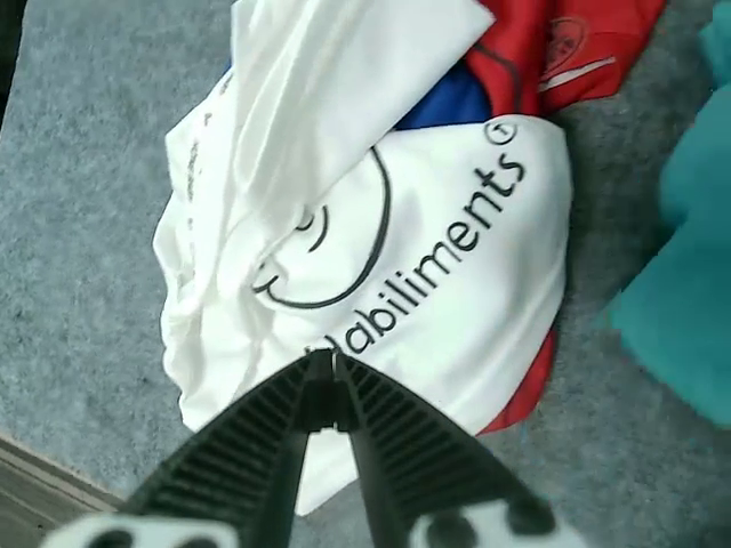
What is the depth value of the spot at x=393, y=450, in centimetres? 9.6cm
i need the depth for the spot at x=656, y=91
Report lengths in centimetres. 23.6cm
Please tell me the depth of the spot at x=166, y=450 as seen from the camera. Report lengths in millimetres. 314mm
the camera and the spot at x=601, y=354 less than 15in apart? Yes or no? yes
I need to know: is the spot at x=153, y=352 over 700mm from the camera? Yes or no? no
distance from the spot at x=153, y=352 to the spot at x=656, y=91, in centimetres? 30.4cm
